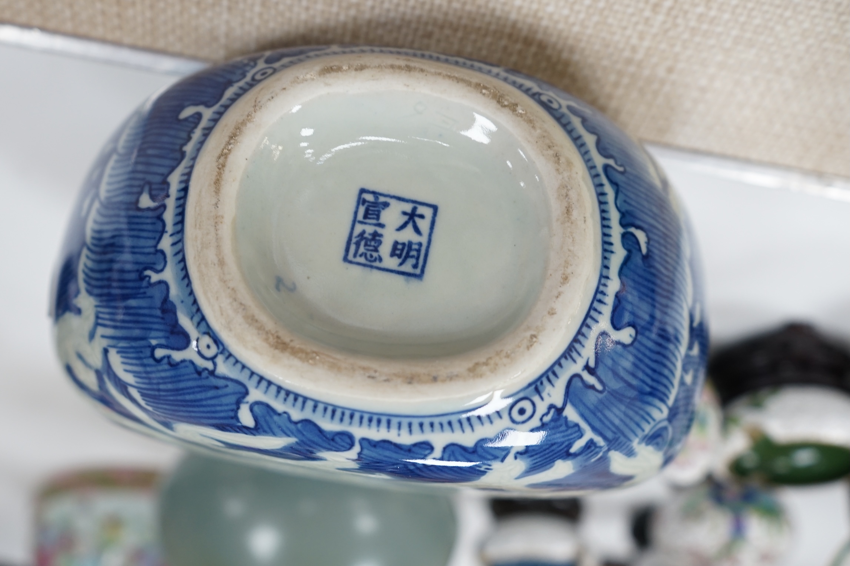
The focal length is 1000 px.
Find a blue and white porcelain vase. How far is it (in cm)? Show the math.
Location: (385, 276)
Endpoints: (69, 230), (701, 322)
Size in pixels = √((701 − 69)² + (322 − 230)²) = 639 px
Actual size ≈ 15.7 cm
Depth = focal length × actual size ÷ size in pixels = 1000 × 15.7 ÷ 639 = 24.6 cm
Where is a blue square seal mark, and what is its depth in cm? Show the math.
Location: (390, 234)
Endpoints: (351, 223), (430, 243)
Size in pixels = √((430 − 351)² + (243 − 223)²) = 81 px
Actual size ≈ 2.1 cm
Depth = focal length × actual size ÷ size in pixels = 1000 × 2.1 ÷ 81 = 25.9 cm
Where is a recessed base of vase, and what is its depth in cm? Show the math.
Location: (390, 231)
Endpoints: (189, 204), (597, 255)
Size in pixels = √((597 − 189)² + (255 − 204)²) = 411 px
Actual size ≈ 10.3 cm
Depth = focal length × actual size ÷ size in pixels = 1000 × 10.3 ÷ 411 = 25.1 cm
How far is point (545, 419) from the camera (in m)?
0.232
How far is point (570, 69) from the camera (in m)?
0.302
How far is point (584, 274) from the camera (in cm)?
23.4
